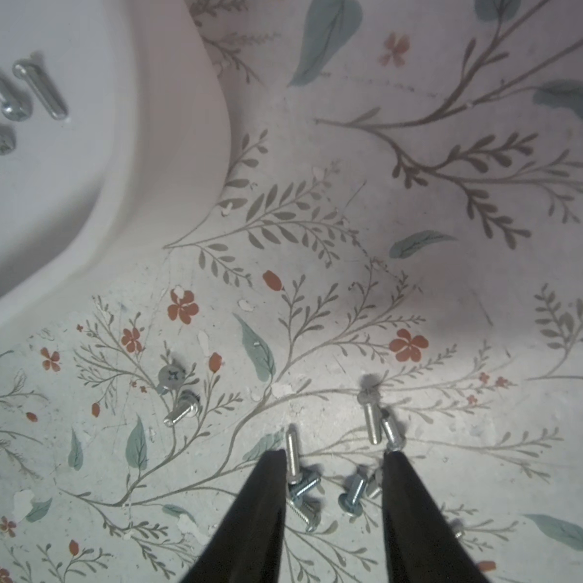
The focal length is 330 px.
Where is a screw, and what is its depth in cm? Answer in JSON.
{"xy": [351, 496], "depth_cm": 14.9}
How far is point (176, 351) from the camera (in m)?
0.162
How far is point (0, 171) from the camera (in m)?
0.162
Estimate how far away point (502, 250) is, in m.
0.120
